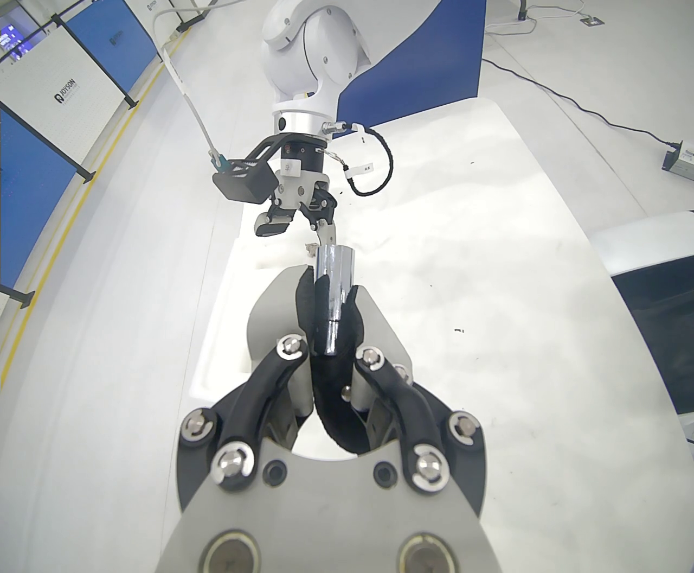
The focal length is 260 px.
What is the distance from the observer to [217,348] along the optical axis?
416 millimetres

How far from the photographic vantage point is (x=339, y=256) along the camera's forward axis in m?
0.12

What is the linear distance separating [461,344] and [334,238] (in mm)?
225

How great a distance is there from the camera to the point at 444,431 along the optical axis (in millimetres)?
71

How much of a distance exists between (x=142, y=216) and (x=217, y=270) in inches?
41.30

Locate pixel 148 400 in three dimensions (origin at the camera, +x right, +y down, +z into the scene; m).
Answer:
(-0.870, 0.518, 1.192)

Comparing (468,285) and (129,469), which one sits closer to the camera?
(468,285)

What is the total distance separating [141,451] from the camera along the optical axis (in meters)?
1.09

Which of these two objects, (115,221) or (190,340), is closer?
(190,340)

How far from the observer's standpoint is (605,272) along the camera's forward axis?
32.6 centimetres

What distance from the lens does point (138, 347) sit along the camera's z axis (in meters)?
1.36

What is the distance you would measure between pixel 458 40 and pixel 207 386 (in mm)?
822

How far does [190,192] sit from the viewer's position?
1.85m

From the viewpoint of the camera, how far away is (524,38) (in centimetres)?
153.7

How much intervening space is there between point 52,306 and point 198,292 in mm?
1444

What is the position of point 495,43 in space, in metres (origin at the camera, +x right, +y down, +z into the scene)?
(1.098, -1.669, 1.597)

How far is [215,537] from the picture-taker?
0.05 m

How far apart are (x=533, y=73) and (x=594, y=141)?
650 millimetres

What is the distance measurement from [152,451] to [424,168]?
57.35 inches

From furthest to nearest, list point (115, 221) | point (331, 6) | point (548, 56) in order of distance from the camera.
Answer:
1. point (115, 221)
2. point (548, 56)
3. point (331, 6)

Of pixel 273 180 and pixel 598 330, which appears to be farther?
pixel 598 330

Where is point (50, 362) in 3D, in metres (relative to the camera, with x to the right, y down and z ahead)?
(-1.830, 0.459, 1.551)

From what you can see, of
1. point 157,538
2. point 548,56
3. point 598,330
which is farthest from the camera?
point 548,56
